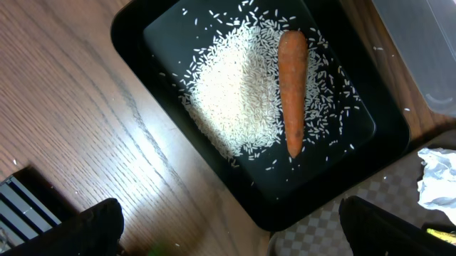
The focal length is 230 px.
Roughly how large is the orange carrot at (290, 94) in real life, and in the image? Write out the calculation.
Real span ≈ 12.5 cm
Edges: (288, 149), (294, 31)
Span in the image = √((294 - 288)² + (149 - 31)²) = 118 px
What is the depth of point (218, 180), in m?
0.281
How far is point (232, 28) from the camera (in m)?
0.238
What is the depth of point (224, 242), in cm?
30.2
